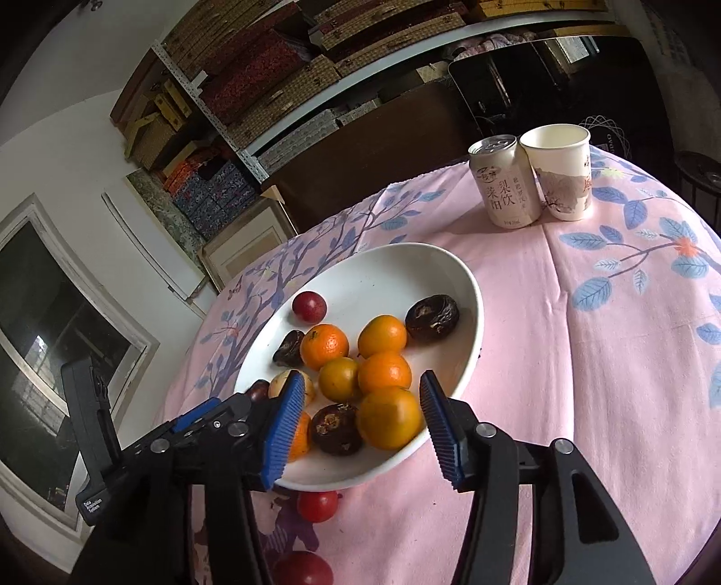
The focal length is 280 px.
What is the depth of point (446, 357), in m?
0.193
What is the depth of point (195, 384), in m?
0.405
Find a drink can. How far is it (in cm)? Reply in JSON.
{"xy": [501, 171], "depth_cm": 21.1}
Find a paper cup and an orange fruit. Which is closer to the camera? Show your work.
Paper cup: pixel (559, 151), depth ≈ 15.9 cm
Orange fruit: pixel (384, 334), depth ≈ 20.4 cm
Compare the depths: 15.9 < 20.4
Answer: paper cup
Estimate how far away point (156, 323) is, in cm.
111.3
